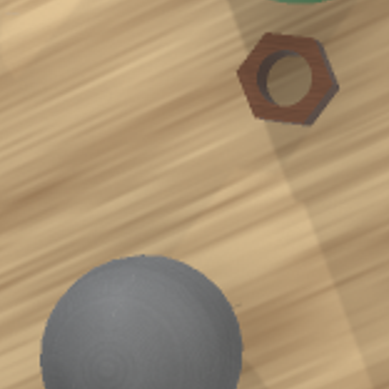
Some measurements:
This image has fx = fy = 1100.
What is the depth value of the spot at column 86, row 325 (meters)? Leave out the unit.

0.302

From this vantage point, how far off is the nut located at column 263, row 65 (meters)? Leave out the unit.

0.332

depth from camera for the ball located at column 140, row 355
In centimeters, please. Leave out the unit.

29.6

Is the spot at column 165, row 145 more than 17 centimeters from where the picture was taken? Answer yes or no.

yes

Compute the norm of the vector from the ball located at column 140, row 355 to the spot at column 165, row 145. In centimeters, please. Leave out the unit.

8.0

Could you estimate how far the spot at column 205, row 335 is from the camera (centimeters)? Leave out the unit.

30.3

